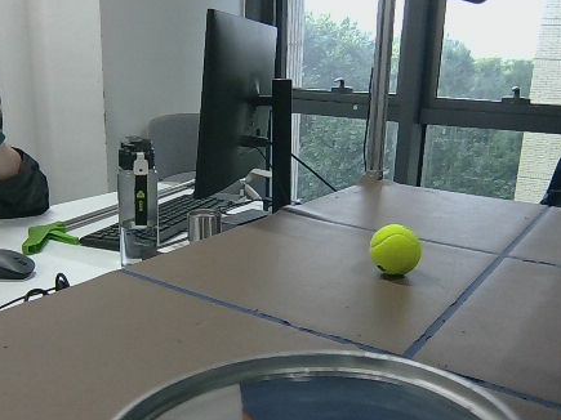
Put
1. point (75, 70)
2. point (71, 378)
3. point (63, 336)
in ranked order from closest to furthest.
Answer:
1. point (71, 378)
2. point (63, 336)
3. point (75, 70)

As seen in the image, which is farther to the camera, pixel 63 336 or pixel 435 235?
pixel 435 235

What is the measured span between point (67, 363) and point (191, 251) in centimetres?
34.4

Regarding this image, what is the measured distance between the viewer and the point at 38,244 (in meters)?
1.154

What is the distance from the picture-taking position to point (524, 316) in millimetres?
684

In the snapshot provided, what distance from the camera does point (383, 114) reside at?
1370 mm

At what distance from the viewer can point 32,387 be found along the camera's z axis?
0.500 m

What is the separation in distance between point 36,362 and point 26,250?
0.649 metres

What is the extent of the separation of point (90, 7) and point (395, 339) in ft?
6.662

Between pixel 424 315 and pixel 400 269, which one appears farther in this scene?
pixel 400 269

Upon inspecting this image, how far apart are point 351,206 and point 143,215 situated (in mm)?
394

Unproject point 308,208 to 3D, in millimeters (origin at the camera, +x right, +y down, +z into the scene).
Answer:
(54, -3, 1147)

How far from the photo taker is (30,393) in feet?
1.610

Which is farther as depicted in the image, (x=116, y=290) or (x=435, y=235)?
(x=435, y=235)

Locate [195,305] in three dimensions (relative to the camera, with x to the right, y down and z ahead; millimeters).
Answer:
(-97, 110, 678)

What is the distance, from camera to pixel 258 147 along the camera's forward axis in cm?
132.1

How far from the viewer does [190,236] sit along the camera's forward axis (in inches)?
39.65

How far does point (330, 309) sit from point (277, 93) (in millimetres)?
649

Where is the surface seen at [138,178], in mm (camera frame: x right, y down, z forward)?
(-240, -53, 1015)

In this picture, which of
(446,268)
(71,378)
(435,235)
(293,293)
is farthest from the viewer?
(435,235)

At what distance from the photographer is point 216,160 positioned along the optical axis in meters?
1.093

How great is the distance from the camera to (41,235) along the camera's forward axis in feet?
3.925

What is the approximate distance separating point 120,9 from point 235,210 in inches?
49.19
